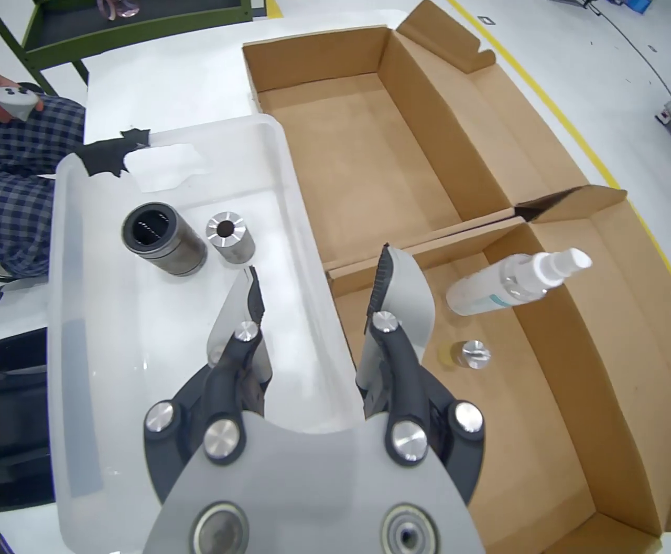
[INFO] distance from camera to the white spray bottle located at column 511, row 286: 0.189 m
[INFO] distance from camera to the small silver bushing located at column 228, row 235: 0.254 m
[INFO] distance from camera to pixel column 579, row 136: 1.337 m
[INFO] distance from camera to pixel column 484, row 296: 0.217 m
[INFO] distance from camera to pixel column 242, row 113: 0.359 m
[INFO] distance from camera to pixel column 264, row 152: 0.262 m
